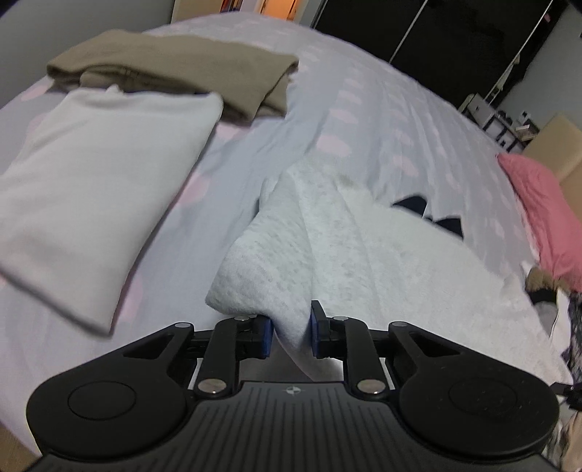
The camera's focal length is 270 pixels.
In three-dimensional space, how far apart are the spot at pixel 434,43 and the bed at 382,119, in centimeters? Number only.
172.1
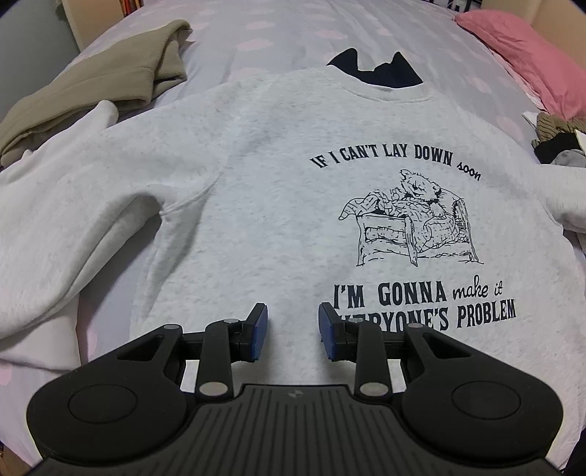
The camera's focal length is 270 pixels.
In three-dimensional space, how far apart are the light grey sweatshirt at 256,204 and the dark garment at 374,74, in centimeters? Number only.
26.8
